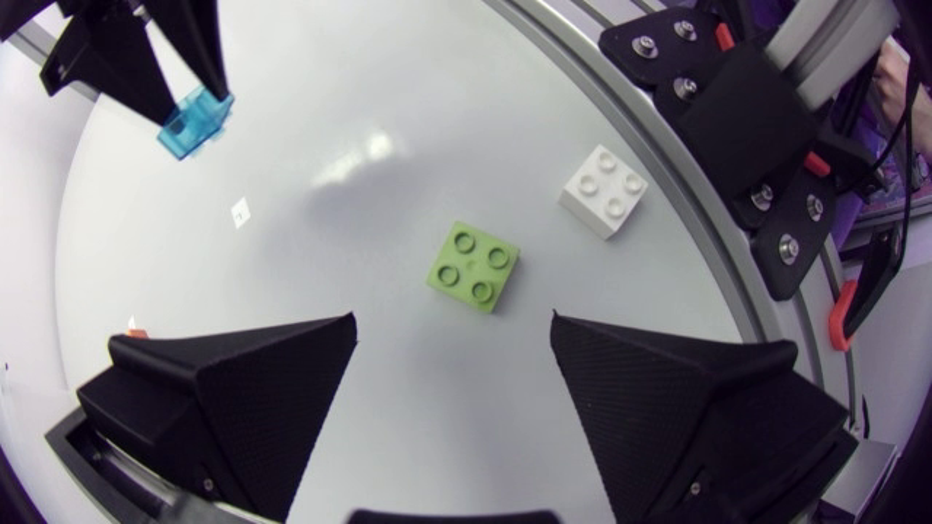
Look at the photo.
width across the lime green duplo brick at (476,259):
3.1 cm
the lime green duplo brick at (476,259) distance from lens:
14.2 cm
